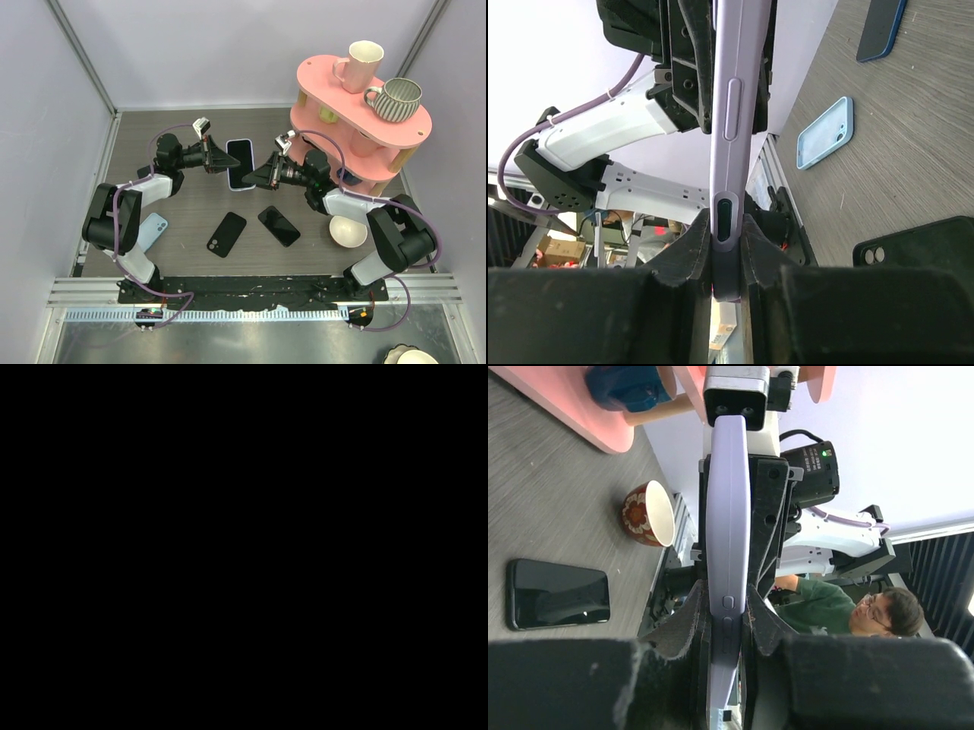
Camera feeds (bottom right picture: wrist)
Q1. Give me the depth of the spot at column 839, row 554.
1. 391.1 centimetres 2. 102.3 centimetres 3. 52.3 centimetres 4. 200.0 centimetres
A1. 3

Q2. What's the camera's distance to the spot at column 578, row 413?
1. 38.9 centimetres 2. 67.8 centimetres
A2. 1

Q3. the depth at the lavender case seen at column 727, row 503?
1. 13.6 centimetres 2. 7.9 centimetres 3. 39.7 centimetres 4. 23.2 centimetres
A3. 2

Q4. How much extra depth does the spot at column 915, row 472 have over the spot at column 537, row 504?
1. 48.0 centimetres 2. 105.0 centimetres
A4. 1

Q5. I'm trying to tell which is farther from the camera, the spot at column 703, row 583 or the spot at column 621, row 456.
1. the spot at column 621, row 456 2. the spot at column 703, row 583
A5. 1

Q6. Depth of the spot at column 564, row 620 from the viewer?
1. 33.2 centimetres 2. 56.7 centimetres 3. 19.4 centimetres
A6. 1

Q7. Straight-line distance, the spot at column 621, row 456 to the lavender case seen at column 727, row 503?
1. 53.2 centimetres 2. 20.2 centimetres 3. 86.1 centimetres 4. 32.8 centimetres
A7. 1

